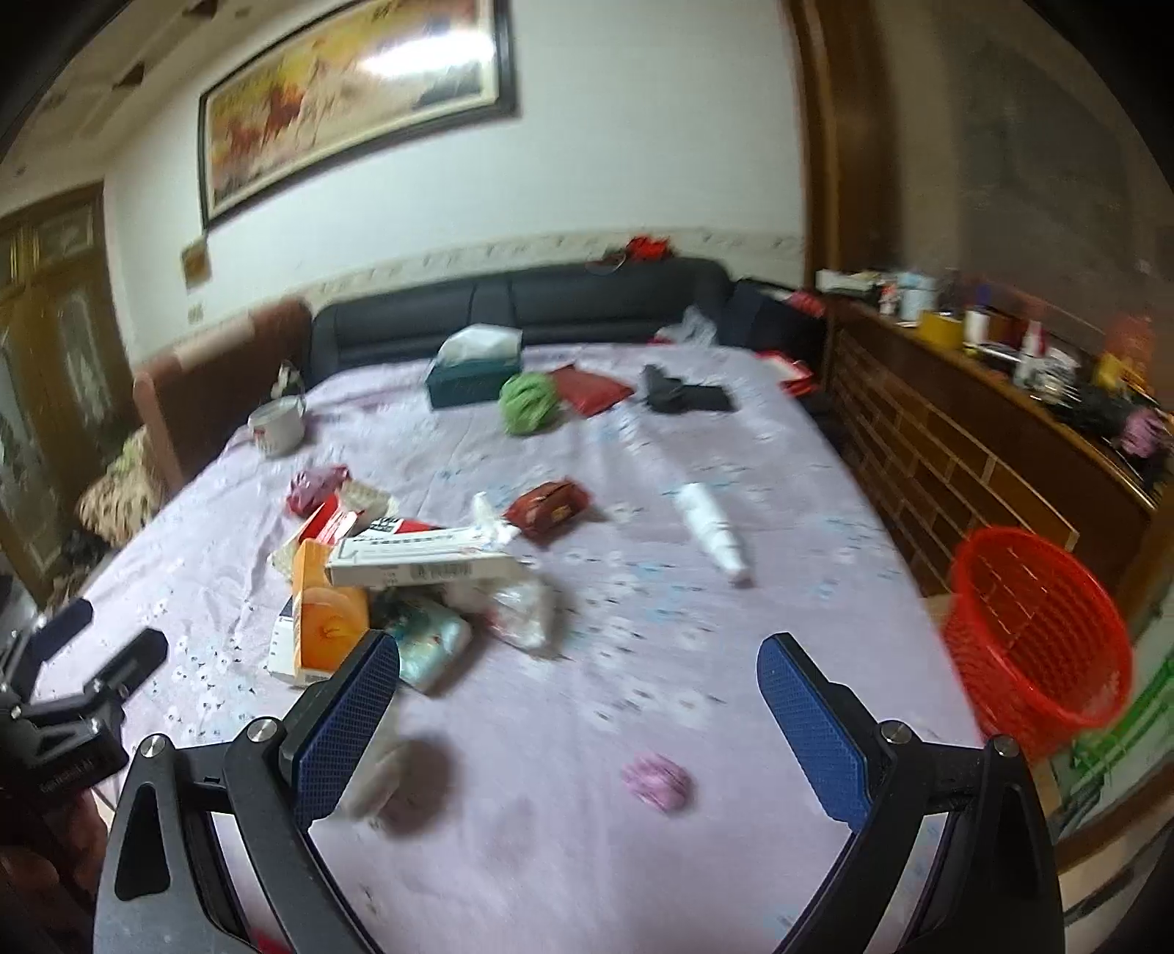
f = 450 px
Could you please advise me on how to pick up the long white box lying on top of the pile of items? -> Please grip it gently across its narrow sides and lift it slowly, so that it isn't crushed and the items beneath aren't disturbed.
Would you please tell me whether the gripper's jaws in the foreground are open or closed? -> The gripper's jaws are open, with a wide gap between them.
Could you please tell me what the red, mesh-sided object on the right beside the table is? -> A plastic basket
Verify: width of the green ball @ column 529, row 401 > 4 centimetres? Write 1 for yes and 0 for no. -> 1
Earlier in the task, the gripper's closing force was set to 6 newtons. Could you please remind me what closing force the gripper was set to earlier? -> The gripper's closing force was set to 6 newtons.
